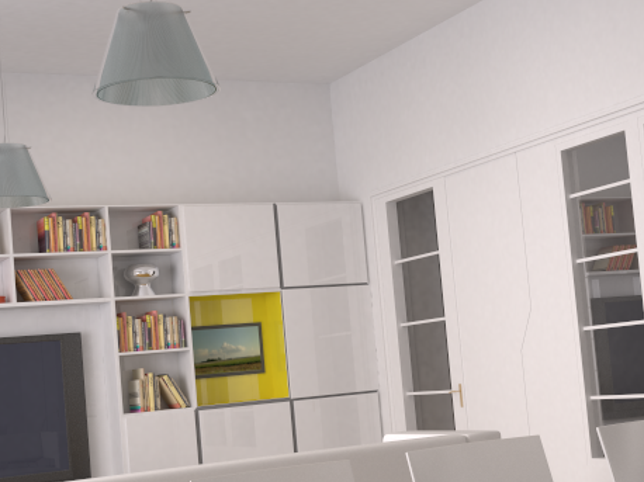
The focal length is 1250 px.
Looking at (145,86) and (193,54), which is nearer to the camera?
(193,54)

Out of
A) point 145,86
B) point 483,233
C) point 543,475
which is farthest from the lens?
point 483,233

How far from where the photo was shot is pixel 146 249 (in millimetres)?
8931

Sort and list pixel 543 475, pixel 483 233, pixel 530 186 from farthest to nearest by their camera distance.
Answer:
pixel 483 233 > pixel 530 186 > pixel 543 475

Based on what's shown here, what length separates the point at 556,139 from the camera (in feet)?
24.5

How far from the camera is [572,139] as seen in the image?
7319mm

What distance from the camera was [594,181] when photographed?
23.7ft

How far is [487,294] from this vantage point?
26.9 feet

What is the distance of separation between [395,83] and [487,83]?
3.97 feet

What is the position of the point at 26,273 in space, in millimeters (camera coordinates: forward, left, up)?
(8595, 2002, -222)

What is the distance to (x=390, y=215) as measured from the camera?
9375 millimetres

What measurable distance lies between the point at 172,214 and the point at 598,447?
3638mm

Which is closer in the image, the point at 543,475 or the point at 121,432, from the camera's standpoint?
the point at 543,475

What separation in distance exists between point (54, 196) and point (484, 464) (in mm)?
5954

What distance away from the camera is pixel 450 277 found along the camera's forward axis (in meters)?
8.58

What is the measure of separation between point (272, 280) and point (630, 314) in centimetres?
315

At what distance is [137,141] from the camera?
9.40 meters

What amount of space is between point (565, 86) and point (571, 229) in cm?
85

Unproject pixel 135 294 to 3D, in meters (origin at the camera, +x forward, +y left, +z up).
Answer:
(8.96, 1.32, -0.38)

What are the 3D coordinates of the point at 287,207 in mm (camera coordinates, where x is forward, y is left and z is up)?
(9431, 256, 253)

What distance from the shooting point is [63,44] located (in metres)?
8.43

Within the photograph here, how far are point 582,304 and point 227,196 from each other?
3325 mm

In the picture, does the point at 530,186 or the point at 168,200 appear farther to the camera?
the point at 168,200
